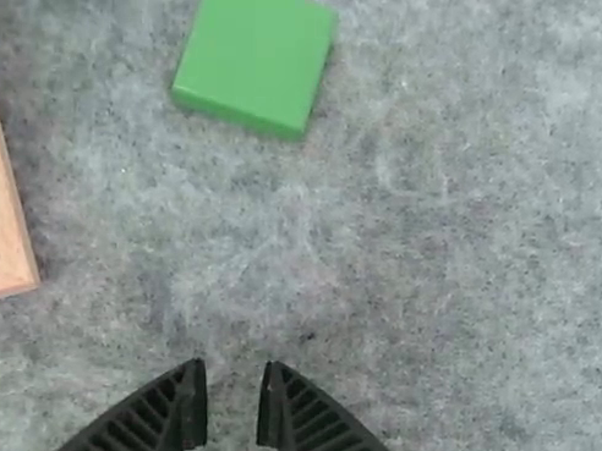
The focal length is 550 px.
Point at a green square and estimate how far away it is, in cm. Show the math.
Position in the image: (253, 59)
Edges: (189, 36), (320, 77)
Span in pixels = √((320 - 189)² + (77 - 36)²) = 137 px
Real span ≈ 3.5 cm
Depth = focal length × real span / span in pixels = 550 × 3.5 / 137 = 14.1 cm
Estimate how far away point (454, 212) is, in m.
0.159
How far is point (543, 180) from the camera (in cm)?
16.5
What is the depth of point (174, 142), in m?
0.149
